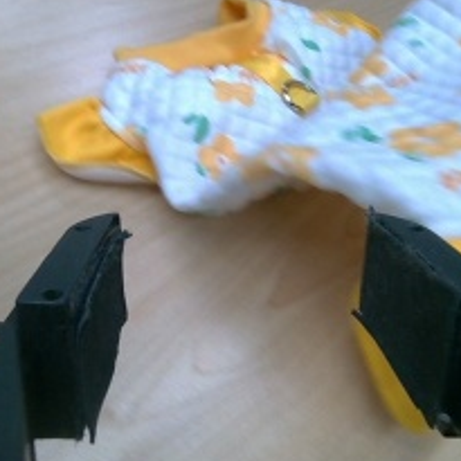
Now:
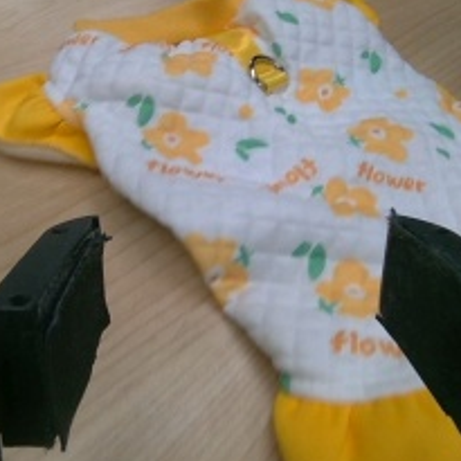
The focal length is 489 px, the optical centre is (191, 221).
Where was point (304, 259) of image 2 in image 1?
hidden
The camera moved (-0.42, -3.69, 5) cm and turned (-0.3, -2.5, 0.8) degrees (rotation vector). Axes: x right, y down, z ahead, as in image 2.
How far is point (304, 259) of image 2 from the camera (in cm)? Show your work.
In image 1: hidden, so can't triangulate
Depth ~ 17.6 cm
